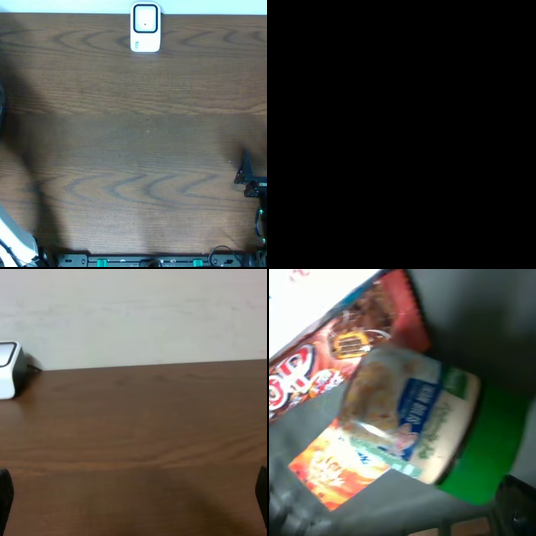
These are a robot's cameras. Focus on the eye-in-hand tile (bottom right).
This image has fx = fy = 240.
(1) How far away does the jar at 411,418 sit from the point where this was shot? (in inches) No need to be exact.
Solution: The camera is 4 inches from the jar at 411,418.
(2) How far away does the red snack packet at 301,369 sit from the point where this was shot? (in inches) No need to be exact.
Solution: The camera is 7 inches from the red snack packet at 301,369.
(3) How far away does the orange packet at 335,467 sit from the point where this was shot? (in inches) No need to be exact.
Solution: The camera is 7 inches from the orange packet at 335,467.
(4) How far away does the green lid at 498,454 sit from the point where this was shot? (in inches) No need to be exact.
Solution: The camera is 4 inches from the green lid at 498,454.
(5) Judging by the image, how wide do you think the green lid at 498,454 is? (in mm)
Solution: Looks like 22 millimetres.
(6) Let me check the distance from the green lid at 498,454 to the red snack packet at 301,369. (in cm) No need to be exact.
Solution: ~14 centimetres
